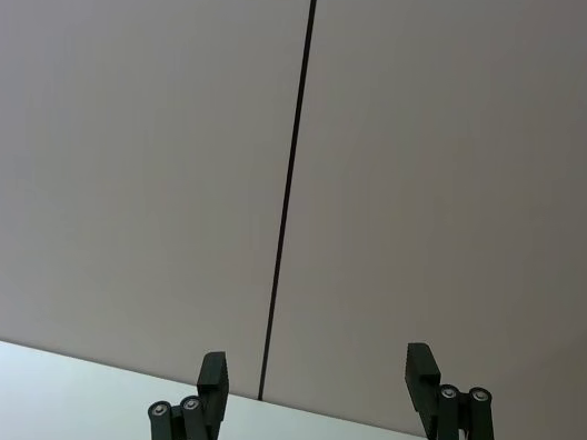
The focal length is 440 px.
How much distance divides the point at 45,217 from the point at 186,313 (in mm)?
159

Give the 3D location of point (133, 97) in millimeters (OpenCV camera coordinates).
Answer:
(-129, -100, 361)

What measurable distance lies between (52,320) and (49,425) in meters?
0.110

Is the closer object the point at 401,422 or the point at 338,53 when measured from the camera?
the point at 338,53

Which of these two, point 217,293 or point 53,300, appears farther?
point 53,300

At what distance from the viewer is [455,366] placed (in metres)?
0.380

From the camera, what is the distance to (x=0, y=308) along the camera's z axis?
1.500 feet

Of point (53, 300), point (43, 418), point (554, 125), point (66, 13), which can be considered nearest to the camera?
point (554, 125)

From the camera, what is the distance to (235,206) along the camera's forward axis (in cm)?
37.5

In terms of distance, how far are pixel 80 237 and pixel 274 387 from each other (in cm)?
23.4

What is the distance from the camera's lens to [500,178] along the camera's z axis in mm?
322

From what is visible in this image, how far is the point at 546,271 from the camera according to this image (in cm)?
33.7

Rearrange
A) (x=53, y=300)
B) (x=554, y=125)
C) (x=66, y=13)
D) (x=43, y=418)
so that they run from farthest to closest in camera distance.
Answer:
(x=53, y=300), (x=43, y=418), (x=66, y=13), (x=554, y=125)

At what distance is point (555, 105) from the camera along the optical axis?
0.980 feet

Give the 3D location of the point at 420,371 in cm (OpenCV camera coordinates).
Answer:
(4.3, 5.1, 14.4)

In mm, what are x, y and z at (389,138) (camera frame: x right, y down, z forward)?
(73, -62, 331)

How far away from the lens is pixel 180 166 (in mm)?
373

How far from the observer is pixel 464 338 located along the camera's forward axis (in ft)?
1.215

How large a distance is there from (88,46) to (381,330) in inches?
13.37

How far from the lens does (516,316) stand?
0.354m

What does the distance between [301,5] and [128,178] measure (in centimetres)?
20.2

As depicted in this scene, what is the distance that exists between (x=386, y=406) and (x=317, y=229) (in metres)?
0.188

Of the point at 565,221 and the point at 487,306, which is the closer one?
the point at 565,221
